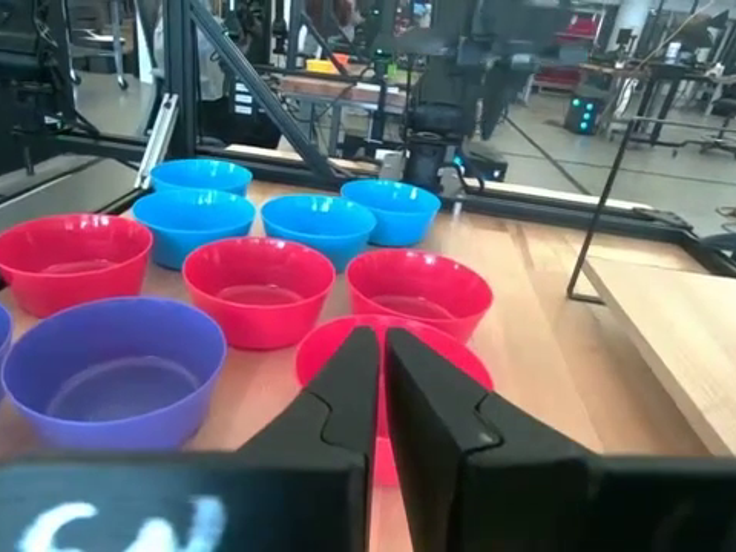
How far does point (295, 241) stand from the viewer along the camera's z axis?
44.1 cm

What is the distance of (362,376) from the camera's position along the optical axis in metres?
0.079

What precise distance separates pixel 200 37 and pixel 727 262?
0.698m

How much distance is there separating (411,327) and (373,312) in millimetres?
38

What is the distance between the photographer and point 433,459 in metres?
0.073

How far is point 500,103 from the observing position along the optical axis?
0.512 meters

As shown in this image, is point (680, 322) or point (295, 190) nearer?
point (680, 322)

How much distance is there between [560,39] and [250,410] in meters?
0.421

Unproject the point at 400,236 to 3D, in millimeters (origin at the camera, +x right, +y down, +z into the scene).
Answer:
(34, -42, 532)

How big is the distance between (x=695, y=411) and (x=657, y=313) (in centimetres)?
11.3

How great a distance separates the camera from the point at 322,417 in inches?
2.57

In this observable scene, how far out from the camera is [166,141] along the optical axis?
0.631 metres

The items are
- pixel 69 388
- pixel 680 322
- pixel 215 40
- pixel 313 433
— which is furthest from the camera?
pixel 215 40

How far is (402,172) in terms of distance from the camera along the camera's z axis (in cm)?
68.5

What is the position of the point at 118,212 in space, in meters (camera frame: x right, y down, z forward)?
(-0.281, -0.072, 0.536)

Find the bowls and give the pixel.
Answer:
(382,338)

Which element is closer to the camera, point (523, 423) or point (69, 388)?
point (523, 423)

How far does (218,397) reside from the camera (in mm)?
310
